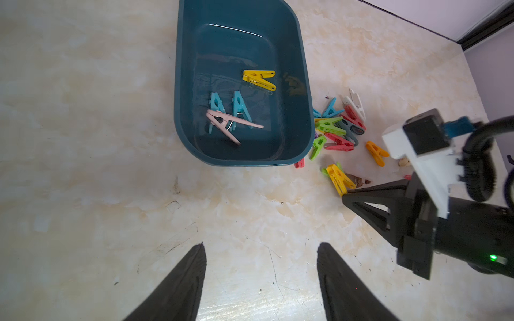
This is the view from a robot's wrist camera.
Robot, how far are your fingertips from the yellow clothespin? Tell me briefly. About 244 millimeters straight-line.
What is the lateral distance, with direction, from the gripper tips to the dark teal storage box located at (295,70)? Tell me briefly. 54 millimeters to the right.
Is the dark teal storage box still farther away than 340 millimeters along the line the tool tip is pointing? No
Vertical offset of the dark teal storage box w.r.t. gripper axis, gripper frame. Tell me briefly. 74 millimeters up relative to the gripper axis.
